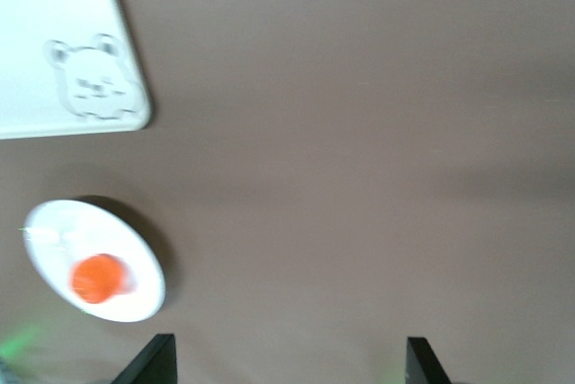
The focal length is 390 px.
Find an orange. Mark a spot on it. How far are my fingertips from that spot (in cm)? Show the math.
Where the fingertips would meet: pixel (294, 346), depth ≈ 16.4 cm
Orange: pixel (96, 278), depth ≈ 57.6 cm
Forward = object depth - fingertip depth = 57.6 - 16.4 = 41.2 cm
Right of the fingertips ≈ -32.1 cm
Down from the fingertips ≈ 5.1 cm
Total distance = √(forward² + right² + down²) = √(41.2² + (-32.1)² + 5.1²) = 52.5 cm
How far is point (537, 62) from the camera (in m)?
0.365
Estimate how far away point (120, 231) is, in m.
0.563
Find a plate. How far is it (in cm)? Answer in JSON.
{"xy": [56, 232], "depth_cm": 59.6}
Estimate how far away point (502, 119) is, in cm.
39.6
